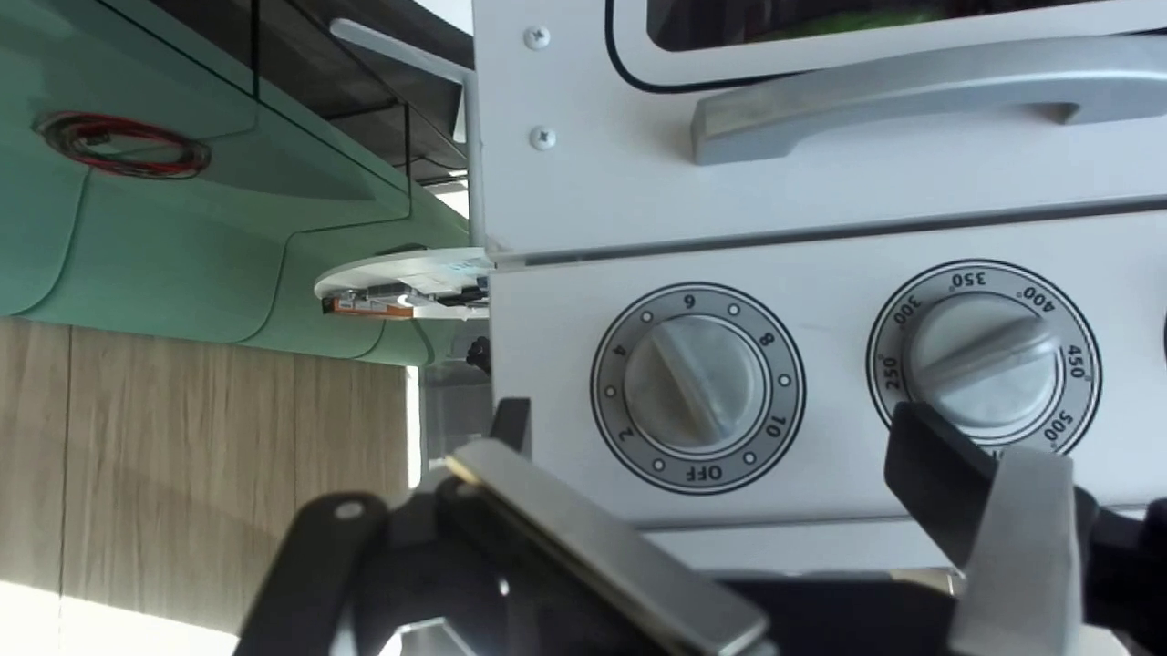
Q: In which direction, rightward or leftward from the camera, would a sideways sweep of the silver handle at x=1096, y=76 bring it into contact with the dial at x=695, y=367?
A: leftward
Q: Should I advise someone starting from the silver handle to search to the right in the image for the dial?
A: no
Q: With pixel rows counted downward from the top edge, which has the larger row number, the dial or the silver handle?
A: the dial
